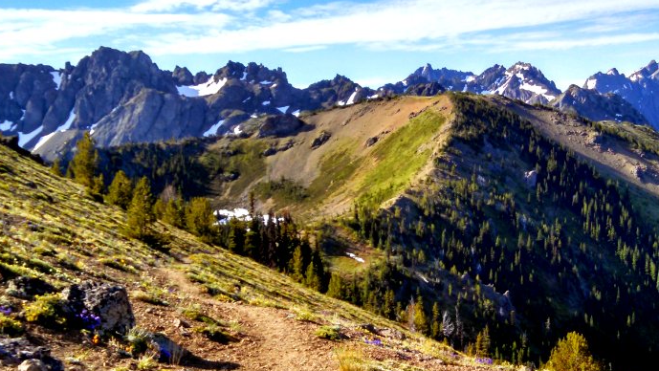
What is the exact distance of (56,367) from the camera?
44.2 ft

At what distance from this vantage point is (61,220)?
147 feet

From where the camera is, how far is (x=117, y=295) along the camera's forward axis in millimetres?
19154

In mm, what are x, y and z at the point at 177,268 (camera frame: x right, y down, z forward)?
(-12002, 6556, 39669)

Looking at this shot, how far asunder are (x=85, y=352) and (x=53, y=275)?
9.96 m

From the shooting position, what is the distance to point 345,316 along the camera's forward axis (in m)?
45.3

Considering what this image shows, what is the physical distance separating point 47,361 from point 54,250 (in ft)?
62.1

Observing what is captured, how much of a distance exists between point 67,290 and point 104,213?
47.4m

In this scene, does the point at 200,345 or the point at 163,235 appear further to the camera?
the point at 163,235

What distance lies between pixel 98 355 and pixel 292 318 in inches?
469

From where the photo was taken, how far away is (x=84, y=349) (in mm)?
16240

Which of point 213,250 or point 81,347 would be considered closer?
point 81,347

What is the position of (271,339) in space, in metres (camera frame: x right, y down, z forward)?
(-2.56, 6.95, 22.19)

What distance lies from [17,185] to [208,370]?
48.3 metres

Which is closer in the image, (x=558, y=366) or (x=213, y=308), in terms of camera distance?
(x=213, y=308)

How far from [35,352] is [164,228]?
6223 centimetres

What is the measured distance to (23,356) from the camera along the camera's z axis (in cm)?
1371

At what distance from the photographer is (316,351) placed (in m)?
20.7

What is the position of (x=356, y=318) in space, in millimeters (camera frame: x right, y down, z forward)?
(2796, 13242, 48078)

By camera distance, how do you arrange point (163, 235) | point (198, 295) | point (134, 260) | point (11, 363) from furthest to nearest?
point (163, 235) > point (134, 260) > point (198, 295) > point (11, 363)

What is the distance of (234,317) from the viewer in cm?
2560

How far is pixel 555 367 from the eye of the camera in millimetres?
60394

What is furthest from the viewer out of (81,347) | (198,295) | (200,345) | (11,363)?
(198,295)
